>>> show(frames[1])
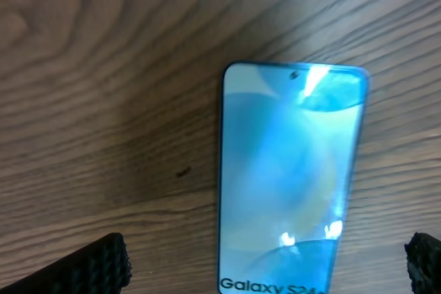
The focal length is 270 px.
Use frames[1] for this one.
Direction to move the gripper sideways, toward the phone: right.
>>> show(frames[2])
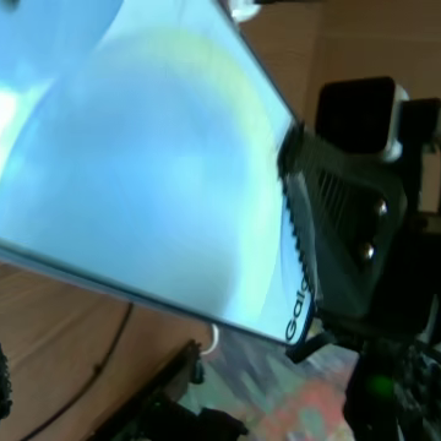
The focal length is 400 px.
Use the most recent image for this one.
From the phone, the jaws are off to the right as seen in the photo.
